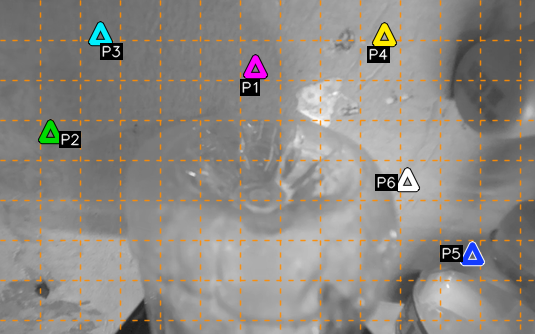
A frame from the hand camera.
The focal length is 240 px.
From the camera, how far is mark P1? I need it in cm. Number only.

7.8

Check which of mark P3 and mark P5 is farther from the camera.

mark P5

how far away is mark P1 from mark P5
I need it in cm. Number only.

16.1

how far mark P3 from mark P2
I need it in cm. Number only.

3.7

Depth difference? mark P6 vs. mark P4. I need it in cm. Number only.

3.4

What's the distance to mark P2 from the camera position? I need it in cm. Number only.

7.4

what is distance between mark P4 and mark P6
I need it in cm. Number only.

6.2

